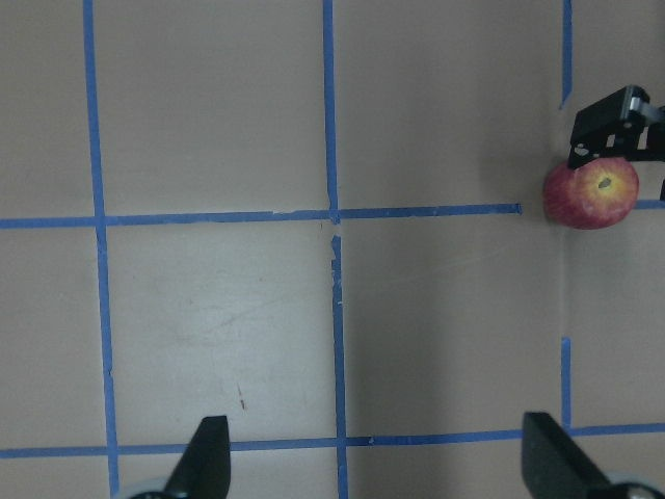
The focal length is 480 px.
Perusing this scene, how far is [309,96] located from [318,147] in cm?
5.2

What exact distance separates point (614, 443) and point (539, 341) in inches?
5.49

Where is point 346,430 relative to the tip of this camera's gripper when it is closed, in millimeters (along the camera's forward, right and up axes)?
(348, -1, -132)

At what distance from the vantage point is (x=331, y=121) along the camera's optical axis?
1.606ft

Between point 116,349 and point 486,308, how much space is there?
38.7 cm

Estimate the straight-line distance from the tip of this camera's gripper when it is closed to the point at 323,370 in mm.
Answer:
351

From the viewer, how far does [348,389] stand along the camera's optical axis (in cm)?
50.6

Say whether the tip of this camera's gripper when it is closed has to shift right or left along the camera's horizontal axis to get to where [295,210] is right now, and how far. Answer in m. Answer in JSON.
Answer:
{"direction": "left", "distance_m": 0.053}

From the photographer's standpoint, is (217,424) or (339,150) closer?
(217,424)

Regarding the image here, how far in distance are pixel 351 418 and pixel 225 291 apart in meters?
0.187

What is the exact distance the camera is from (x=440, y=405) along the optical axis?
1.667 ft

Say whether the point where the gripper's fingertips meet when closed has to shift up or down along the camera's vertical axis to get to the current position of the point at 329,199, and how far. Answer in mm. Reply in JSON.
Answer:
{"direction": "up", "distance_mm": 111}

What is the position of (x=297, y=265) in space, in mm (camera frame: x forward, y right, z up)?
(497, -39, -15)

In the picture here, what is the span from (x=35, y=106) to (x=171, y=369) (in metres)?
0.300

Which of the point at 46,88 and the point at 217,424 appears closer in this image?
the point at 217,424

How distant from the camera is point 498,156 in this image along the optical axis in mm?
494

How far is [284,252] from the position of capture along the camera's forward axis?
0.496m

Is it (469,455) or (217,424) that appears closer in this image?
(217,424)

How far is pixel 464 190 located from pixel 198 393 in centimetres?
34.7

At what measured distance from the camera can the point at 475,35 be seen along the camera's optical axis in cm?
48.7

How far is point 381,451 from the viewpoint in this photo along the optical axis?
1.673 ft

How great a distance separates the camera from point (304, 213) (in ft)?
1.622

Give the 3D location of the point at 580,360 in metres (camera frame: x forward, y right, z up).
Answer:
(0.508, 0.258, -0.115)

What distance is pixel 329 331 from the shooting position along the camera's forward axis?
502 mm

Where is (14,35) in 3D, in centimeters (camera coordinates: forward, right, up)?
(47.9, -32.1, 21.6)
